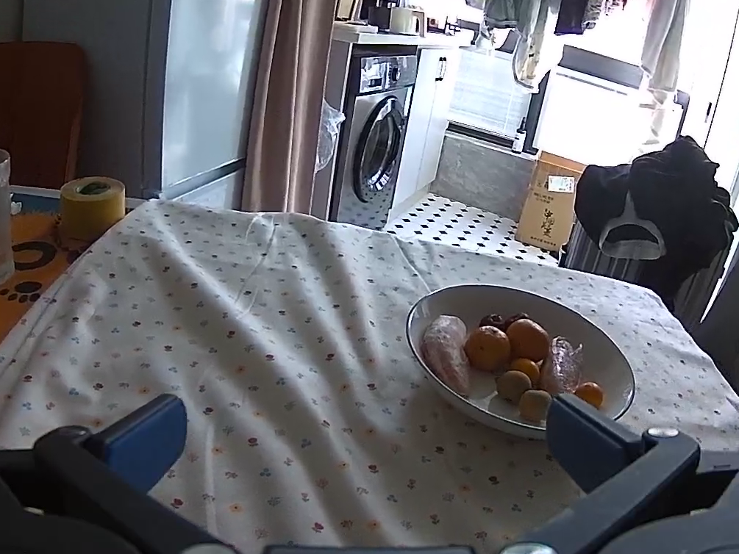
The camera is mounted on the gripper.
**Using the usual image convention with the origin at the top-left corner, which has a greater row index: the brown round fruit @ (487,347) or the yellow tape roll?**
The brown round fruit.

**From the camera's view, the space between the brown round fruit @ (487,347) and the yellow tape roll lies on which side of the brown round fruit @ (487,347), right or left?**
Left.

**Suppose the image is a map with north at the top. Is the yellow tape roll north of the brown round fruit @ (487,347)?**
Yes.

**Sweeping a vertical line from the image's left edge toward its right, would it reach the yellow tape roll before the brown round fruit @ (487,347)?**
Yes.

